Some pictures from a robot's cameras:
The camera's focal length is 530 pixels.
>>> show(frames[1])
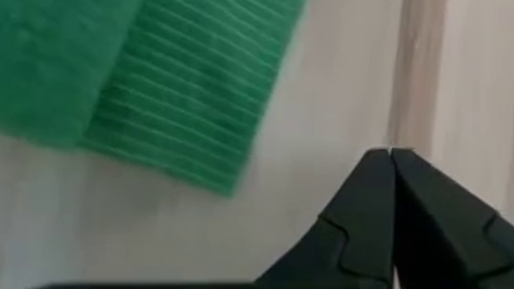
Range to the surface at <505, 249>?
Somewhere near 0.06 m.
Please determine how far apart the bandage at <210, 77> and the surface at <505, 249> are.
I'd say 0.07 m.
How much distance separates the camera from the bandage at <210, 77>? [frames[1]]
Roughly 0.12 m.
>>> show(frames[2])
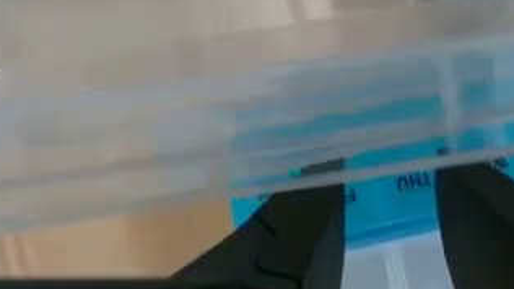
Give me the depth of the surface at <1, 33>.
Roughly 0.26 m.
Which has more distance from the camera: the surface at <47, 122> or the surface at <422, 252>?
The surface at <47, 122> is further away.
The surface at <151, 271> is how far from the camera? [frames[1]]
It's 0.12 m away.
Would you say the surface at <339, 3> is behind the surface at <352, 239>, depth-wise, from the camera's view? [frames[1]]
yep
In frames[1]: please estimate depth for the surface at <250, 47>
Looks like 0.12 m.
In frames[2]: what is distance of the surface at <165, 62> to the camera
Around 0.24 m.
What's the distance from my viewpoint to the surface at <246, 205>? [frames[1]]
0.12 m.
